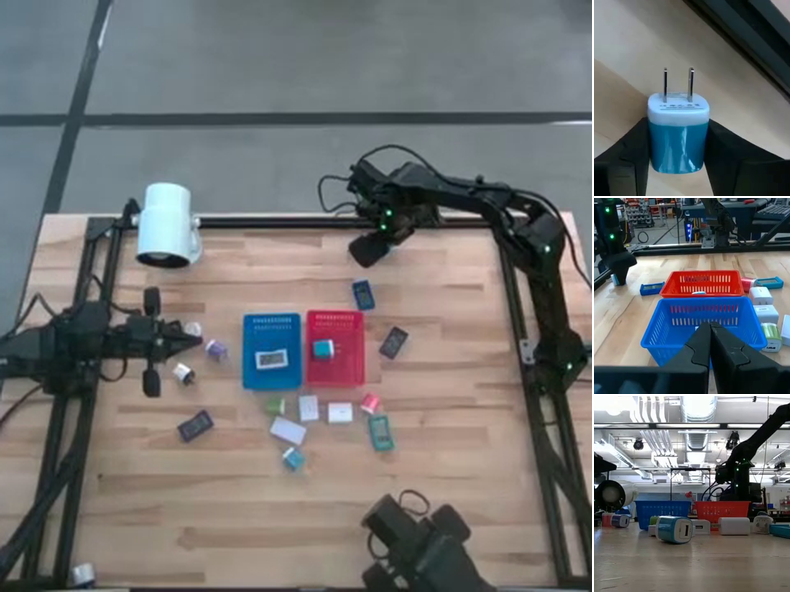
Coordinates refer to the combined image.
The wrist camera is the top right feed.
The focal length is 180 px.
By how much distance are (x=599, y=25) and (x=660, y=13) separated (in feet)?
0.108

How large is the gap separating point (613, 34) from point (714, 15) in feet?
0.177

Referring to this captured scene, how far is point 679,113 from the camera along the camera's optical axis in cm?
8.4

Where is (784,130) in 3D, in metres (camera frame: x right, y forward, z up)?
(0.063, 0.134, -0.022)

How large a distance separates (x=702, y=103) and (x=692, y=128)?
0.049 feet

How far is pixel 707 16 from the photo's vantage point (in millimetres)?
98

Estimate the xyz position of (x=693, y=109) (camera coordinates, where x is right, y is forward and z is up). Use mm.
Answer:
(1, 87, -5)

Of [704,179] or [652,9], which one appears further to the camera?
[704,179]

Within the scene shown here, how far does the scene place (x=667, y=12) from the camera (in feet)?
0.306

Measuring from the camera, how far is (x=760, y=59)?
10.2cm

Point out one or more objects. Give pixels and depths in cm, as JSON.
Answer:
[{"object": "teal-and-white plug charger", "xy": [678, 135], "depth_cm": 8.6}]

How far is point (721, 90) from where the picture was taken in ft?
0.376

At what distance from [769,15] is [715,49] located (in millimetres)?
30

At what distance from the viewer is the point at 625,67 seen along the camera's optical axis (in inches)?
3.82

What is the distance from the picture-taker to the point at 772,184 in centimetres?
5.0

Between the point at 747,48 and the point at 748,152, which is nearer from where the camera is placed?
the point at 748,152

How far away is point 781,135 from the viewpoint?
0.135 metres
